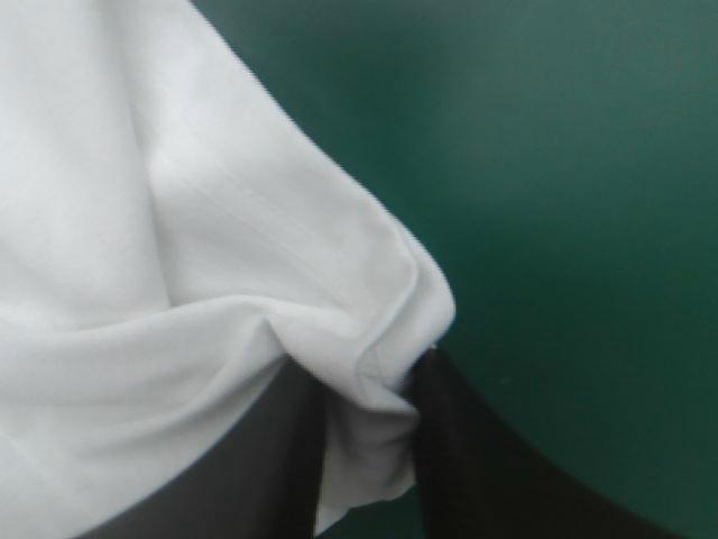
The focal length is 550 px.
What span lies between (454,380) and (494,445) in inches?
0.83

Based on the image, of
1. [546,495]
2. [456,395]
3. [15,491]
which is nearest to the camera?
[546,495]

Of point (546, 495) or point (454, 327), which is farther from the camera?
point (454, 327)

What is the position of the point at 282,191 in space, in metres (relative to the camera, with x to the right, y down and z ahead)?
(-0.015, -0.010, 0.110)

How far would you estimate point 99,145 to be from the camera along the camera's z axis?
11.0 centimetres

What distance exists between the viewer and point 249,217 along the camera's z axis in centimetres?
11.2

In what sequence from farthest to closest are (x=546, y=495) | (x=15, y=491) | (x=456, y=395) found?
(x=15, y=491) → (x=456, y=395) → (x=546, y=495)

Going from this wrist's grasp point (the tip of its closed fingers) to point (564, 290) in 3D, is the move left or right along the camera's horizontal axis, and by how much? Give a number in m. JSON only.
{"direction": "right", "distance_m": 0.041}

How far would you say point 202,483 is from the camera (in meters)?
0.07

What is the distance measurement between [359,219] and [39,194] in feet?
0.21

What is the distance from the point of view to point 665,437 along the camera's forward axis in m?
0.13

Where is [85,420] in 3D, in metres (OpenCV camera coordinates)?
(-0.061, 0.040, 0.126)

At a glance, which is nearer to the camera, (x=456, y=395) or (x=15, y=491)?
(x=456, y=395)

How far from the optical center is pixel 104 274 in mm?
115

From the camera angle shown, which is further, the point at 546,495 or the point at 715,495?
the point at 715,495

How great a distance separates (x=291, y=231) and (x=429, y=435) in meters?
0.05

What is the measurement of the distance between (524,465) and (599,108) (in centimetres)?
6.2

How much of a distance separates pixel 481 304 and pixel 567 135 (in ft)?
0.12

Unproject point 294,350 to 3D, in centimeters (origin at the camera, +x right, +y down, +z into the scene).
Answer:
(-1.3, 2.2, 11.2)

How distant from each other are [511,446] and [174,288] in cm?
7.4

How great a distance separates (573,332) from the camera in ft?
0.38

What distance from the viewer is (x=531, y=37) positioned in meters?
0.10

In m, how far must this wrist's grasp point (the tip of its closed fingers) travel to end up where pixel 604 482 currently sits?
0.06

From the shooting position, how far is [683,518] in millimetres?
133

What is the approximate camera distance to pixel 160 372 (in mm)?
120

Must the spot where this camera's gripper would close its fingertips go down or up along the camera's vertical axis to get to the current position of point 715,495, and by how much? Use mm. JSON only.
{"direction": "down", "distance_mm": 27}

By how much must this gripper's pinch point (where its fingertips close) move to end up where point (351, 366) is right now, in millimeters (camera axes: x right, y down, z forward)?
(-3, -8, -16)
